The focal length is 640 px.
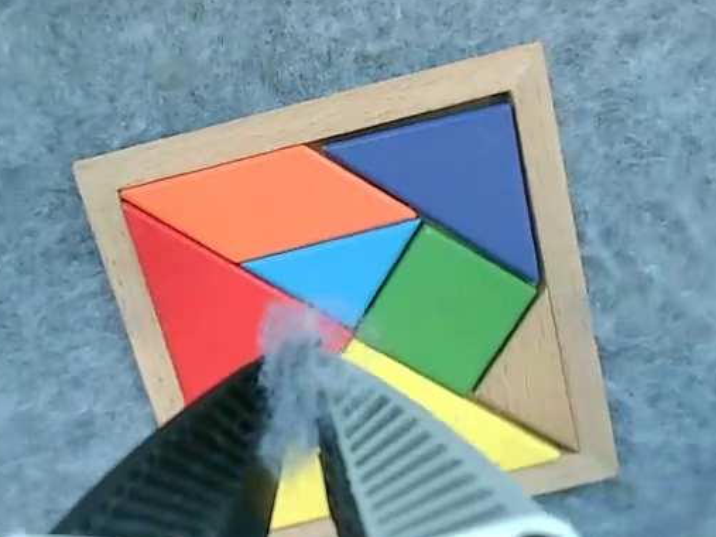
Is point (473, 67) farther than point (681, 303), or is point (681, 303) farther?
point (681, 303)

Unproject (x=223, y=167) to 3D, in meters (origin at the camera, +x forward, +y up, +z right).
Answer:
(0.157, 0.025, -0.033)

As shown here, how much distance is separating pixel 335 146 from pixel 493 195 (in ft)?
0.136

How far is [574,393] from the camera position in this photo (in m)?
0.172

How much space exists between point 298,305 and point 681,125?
0.108 meters

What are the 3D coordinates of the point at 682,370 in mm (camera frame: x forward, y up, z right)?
(179, -28, 90)

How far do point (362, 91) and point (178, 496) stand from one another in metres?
0.103

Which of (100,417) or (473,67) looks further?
(100,417)

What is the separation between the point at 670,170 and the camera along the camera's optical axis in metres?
0.168

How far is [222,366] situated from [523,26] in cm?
11.6

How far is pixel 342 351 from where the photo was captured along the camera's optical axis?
0.548 ft

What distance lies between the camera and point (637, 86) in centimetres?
16.4

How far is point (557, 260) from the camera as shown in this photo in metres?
0.165

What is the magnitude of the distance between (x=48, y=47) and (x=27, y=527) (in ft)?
0.441

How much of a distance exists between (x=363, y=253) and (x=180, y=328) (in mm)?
52

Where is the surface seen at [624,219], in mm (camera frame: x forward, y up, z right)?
(170, 13, 70)

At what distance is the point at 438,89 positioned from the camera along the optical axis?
0.155 meters

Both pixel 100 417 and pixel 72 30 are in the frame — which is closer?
pixel 72 30

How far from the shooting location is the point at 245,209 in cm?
15.9

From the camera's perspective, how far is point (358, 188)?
159mm

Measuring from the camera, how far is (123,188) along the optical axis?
0.518 feet
